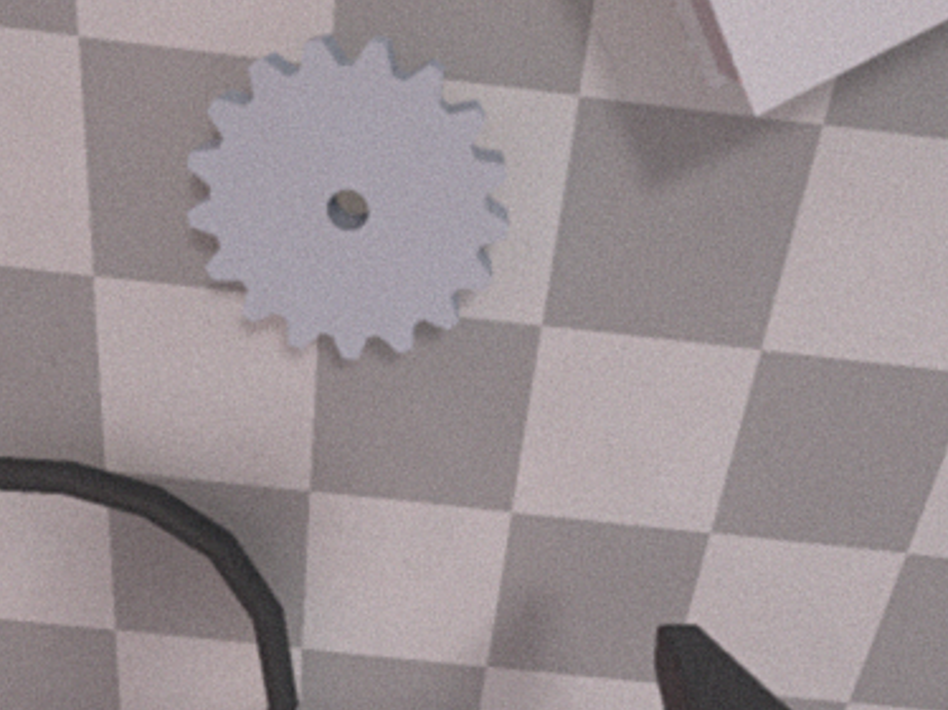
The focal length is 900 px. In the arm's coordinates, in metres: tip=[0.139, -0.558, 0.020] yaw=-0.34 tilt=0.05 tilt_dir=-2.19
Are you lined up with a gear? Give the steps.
Gear: pixel (366, 153)
Going straight down, the gripper lands at: (298, 469)
Gap right in the image ≈ 0.017 m
Gap up in the image ≈ 0.055 m
Image right, in the arm's axes = (cos(yaw), sin(yaw)) = (cos(-0.34), sin(-0.34)) = (0.943, -0.333)
Image up, in the arm's axes = (-sin(yaw), cos(yaw)) = (0.333, 0.943)
Move = gap right * image right + gap up * image up = 0.017 * (0.943, -0.333) + 0.055 * (0.333, 0.943) = (0.034, 0.046) m
Goal = tip + move = (0.139, -0.558) + (0.034, 0.046) = (0.173, -0.512) m
Length of the move = sqrt(0.034^2 + 0.046^2) = 0.057 m
Lined up (within 0.02 m)? 0.057 >= 0.02, so no
